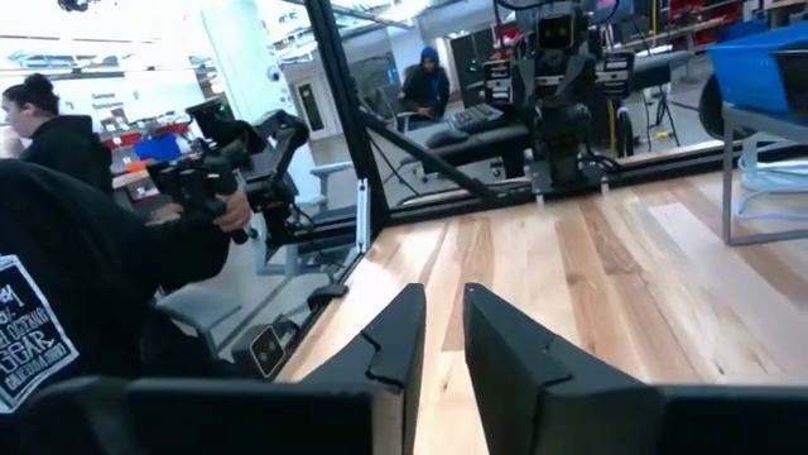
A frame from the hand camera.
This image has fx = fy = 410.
| forward gap from fingertips along the gripper's pointing direction to the blue bin at (745, 63) | 29.0 centimetres |
| the blue bin at (745, 63) L/R of the jaws | Right |
